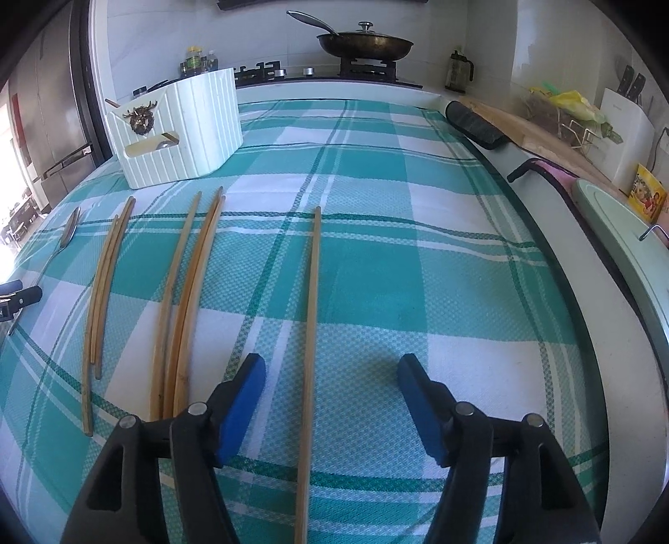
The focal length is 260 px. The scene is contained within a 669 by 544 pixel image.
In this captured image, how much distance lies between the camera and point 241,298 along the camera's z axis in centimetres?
14.8

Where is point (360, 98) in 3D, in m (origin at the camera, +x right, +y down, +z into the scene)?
(0.075, -0.472, 0.503)

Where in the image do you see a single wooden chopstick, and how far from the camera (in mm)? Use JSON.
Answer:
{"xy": [311, 356], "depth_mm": 125}

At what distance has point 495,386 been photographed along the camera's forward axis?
10.8 cm

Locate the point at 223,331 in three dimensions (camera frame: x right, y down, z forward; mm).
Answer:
(-60, 23, 133)

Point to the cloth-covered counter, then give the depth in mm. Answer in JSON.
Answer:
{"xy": [418, 272], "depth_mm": 158}

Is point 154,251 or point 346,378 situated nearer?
point 346,378

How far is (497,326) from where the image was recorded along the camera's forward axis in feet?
0.427

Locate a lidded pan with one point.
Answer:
(363,42)

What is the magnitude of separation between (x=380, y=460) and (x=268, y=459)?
4.9cm

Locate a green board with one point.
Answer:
[615,234]

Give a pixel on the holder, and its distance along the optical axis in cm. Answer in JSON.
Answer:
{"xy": [175, 125], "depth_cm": 20.0}

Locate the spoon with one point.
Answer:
(69, 232)

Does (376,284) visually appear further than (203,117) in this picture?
No

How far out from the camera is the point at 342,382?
11.6 centimetres

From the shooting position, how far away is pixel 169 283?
0.152m

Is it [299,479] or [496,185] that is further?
[496,185]

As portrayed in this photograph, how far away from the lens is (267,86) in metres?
0.499

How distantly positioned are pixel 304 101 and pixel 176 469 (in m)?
0.685

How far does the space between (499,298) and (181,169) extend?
0.342 m

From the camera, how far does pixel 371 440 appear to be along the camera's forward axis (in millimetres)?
98

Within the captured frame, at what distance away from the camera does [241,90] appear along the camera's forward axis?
0.505 meters

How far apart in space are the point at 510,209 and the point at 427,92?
47.8 cm
